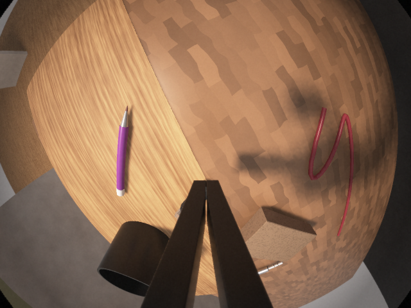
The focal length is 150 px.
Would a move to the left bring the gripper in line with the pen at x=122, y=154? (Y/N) Y
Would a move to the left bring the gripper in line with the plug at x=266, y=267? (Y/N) N
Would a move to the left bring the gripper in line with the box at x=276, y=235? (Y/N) N
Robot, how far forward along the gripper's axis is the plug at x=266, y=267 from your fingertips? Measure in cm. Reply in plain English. To be level with the plug at x=266, y=267, the gripper must still advance 4.8 centimetres.
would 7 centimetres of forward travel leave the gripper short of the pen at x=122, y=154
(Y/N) N
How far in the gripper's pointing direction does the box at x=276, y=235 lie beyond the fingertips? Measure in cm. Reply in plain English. The remaining forward travel before the fingers are even with the box at x=276, y=235 is 2.8 centimetres.
